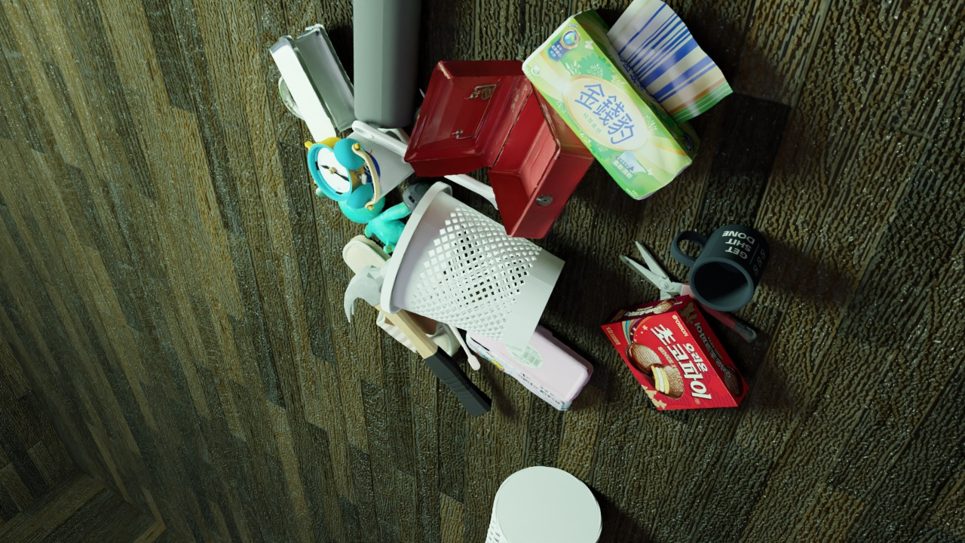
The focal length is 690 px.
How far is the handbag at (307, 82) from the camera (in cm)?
100.0
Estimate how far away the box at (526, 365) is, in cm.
107.8
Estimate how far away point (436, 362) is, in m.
1.106
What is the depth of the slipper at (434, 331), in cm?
117.1
